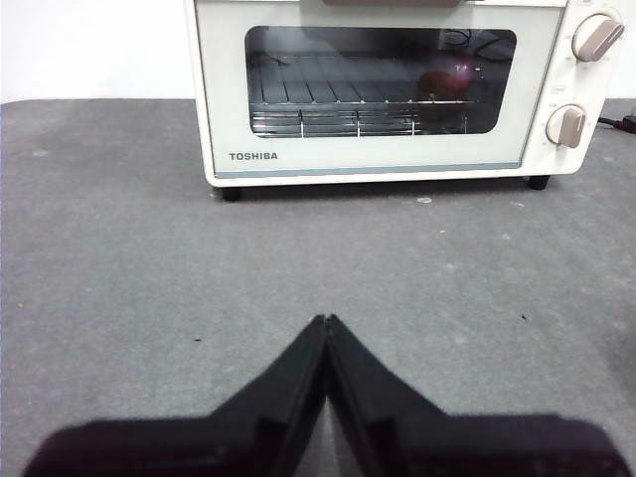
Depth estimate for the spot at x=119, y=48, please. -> about 66.8 centimeters
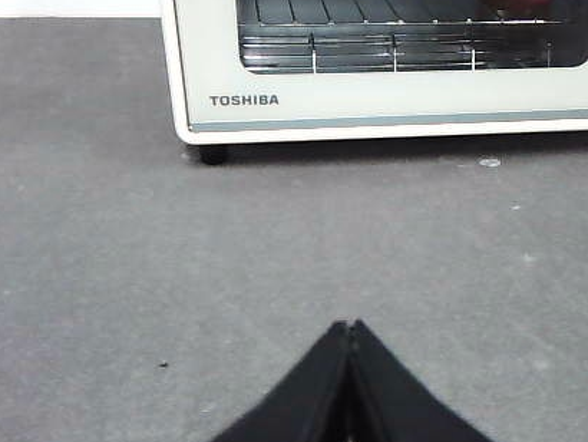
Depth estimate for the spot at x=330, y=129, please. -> about 40.9 centimeters
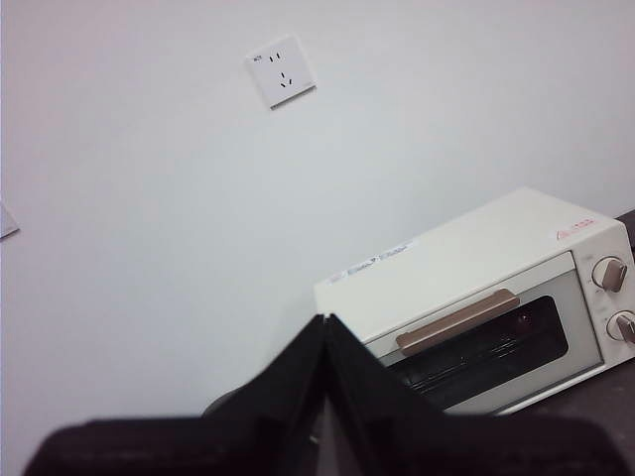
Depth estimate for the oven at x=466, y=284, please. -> about 50.9 centimeters
